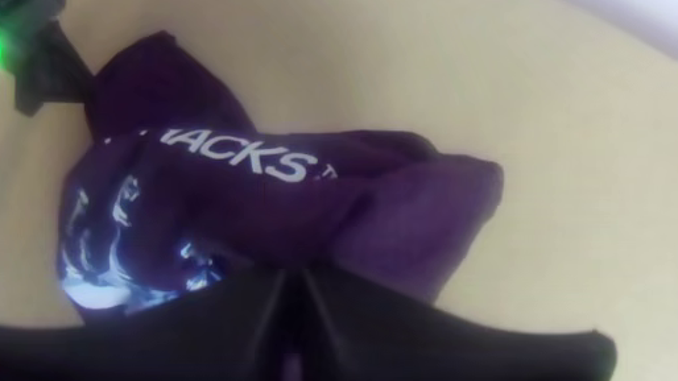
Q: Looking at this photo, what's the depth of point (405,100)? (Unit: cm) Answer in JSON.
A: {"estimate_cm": 38.6}
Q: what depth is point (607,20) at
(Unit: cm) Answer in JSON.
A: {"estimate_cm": 48.0}
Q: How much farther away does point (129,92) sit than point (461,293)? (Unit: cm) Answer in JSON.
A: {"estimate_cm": 10.0}
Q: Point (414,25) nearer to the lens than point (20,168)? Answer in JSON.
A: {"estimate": true}
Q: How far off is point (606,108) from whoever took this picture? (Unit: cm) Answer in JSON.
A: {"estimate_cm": 34.1}
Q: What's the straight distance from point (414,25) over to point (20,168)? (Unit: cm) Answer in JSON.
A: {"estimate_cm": 50.5}
